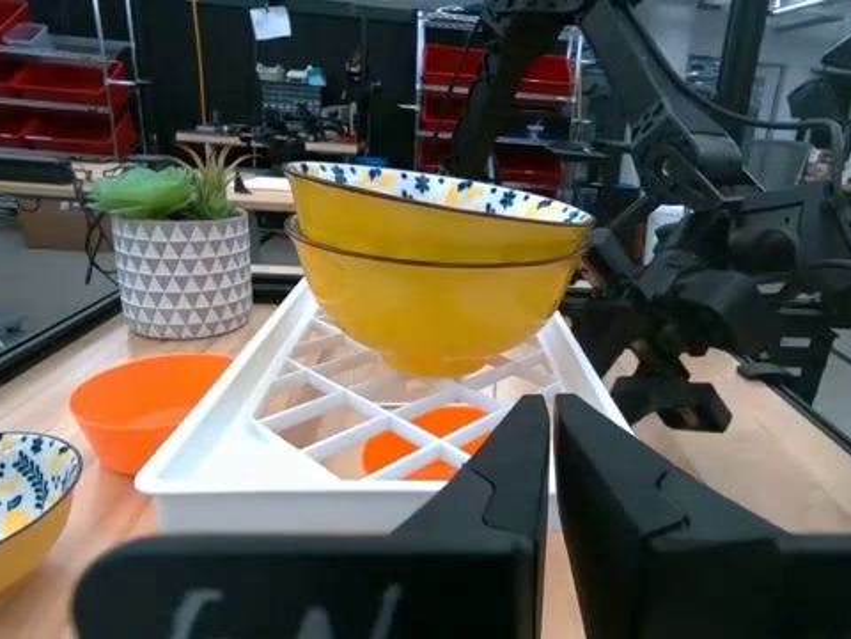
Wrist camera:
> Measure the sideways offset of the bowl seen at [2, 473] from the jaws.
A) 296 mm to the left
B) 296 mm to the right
A
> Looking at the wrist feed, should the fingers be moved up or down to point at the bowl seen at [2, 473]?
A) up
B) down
B
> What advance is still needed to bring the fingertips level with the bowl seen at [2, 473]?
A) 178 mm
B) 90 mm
A
